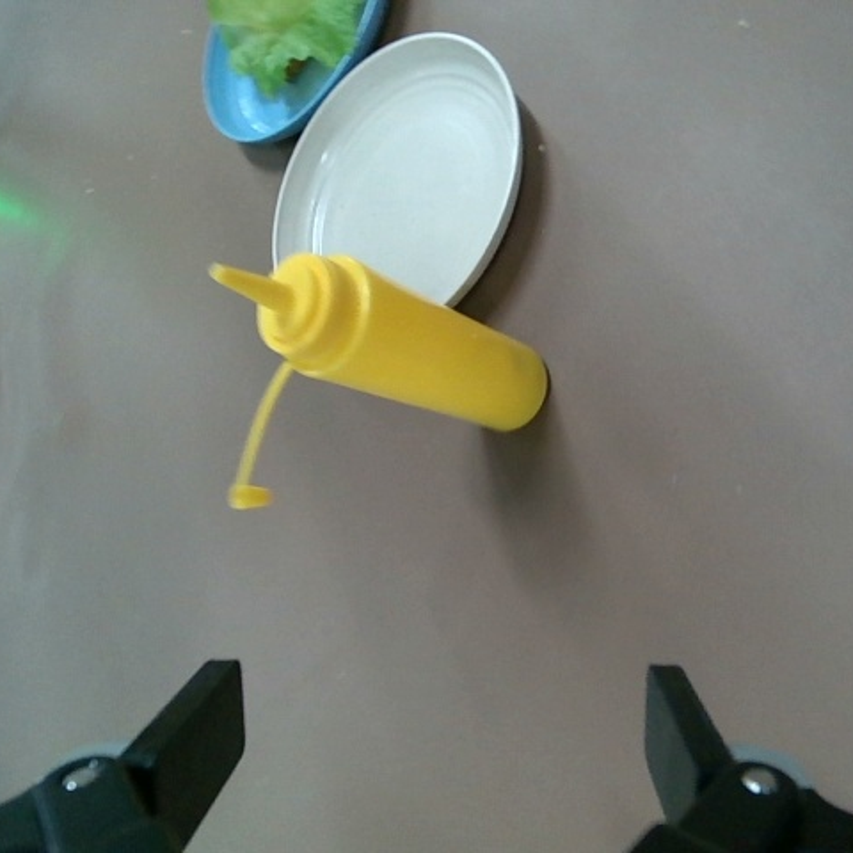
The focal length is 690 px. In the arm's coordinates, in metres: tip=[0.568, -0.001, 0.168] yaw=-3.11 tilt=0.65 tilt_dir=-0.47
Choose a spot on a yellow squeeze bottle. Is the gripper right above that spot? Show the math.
Yellow squeeze bottle: pixel (343, 327)
Going straight down, the gripper lands at: (680, 618)
Gap right in the picture ≈ -0.069 m
Gap up in the picture ≈ 0.109 m
Picture right, in the arm's axes = (cos(yaw), sin(yaw)) = (cos(-3.11), sin(-3.11)) = (-1.000, -0.032)
Picture up, in the arm's axes = (-sin(yaw), cos(yaw)) = (0.032, -1.000)
Move = gap right * picture right + gap up * picture up = -0.069 * (-1.000, -0.032) + 0.109 * (0.032, -1.000) = (0.072, -0.107) m
Target = tip + move = (0.568, -0.001) + (0.072, -0.107) = (0.640, -0.108) m
Distance to move = sqrt(0.072^2 + (-0.107)^2) = 0.129 m
Lined up (within 0.02 m)? 0.129 >= 0.02, so no
